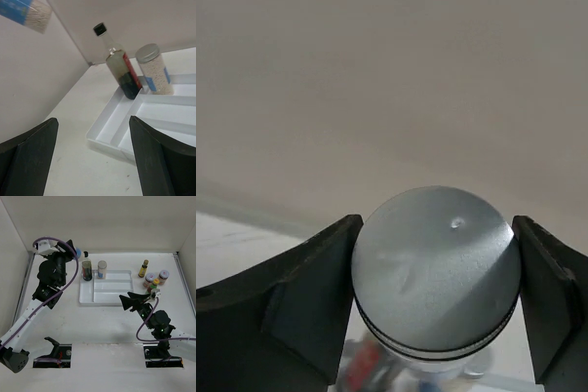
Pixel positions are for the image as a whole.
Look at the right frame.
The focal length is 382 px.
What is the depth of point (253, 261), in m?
0.59
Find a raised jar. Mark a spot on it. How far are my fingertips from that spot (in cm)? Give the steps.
Where the fingertips would meet: pixel (436, 224), depth ≈ 14.9 cm
Raised jar: pixel (437, 269), depth ≈ 12.1 cm
Forward = object depth − fingertip depth = 12.1 − 14.9 = -2.8 cm
Right of the fingertips ≈ 0.1 cm
Down from the fingertips ≈ 1.1 cm
Straight-line distance = √(forward² + right² + down²) = √((-2.8)² + 0.1² + 1.1²) = 3.0 cm
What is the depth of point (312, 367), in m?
0.10
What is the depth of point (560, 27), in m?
0.48
